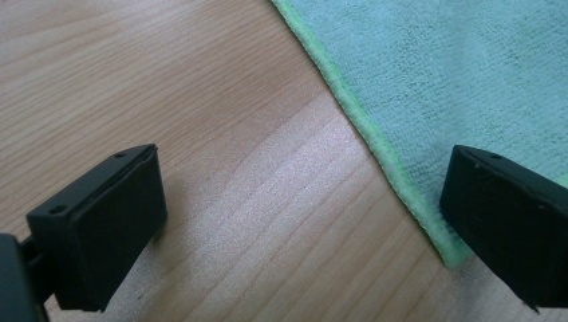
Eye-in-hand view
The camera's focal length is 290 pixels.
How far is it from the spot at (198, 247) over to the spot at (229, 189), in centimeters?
2.1cm

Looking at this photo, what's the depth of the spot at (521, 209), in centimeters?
6.3cm

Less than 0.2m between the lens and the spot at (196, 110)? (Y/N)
Y

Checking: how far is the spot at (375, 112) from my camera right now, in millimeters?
112mm

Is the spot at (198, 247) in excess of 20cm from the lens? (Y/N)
N

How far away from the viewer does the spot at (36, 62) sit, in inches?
4.7in

